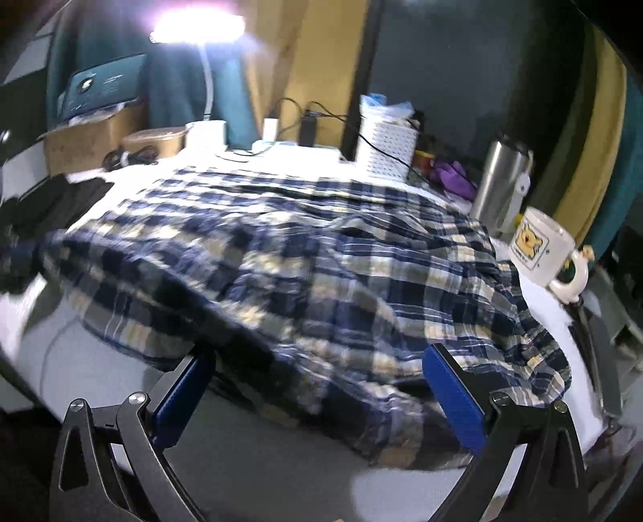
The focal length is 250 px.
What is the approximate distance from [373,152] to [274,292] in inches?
14.88

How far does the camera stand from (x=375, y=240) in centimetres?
21.6

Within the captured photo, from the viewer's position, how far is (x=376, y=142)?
0.402m

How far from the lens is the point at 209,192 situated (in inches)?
11.68

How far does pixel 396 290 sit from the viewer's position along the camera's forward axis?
17.6 cm

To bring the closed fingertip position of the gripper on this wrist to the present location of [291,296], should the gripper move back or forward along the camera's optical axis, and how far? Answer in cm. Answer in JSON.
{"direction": "forward", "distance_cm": 2.1}

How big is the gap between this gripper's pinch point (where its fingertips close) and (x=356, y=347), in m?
0.019

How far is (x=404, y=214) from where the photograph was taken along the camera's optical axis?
28.4cm

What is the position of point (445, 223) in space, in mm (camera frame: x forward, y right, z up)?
(278, 156, 64)

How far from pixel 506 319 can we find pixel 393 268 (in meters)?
0.104

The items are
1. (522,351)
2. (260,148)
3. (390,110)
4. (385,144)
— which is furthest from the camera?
(260,148)

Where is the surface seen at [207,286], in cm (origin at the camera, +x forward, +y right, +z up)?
(14.6, -7.2, -0.7)

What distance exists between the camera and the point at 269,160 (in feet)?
1.491

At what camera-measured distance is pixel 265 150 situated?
468 mm

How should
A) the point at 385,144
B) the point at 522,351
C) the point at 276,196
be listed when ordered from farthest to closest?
the point at 385,144 > the point at 276,196 > the point at 522,351

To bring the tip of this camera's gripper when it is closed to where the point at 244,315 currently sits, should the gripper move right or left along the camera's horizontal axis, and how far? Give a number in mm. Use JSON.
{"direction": "left", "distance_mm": 45}

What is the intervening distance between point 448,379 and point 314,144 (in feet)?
1.690

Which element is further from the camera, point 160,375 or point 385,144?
point 385,144

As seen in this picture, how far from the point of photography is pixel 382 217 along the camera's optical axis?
23.6 cm

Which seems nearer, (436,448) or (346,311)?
(436,448)

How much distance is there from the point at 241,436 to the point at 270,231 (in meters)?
0.137

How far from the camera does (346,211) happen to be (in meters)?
0.291

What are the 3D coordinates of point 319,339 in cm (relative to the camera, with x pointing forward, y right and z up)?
(13.4, 0.0, -3.6)

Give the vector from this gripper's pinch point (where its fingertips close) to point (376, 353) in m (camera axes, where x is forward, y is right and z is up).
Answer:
(0.002, 0.030, -0.007)

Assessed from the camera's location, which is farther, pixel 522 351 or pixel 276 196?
pixel 276 196

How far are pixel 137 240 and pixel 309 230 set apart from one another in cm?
14.0

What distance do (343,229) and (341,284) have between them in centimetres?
8.0
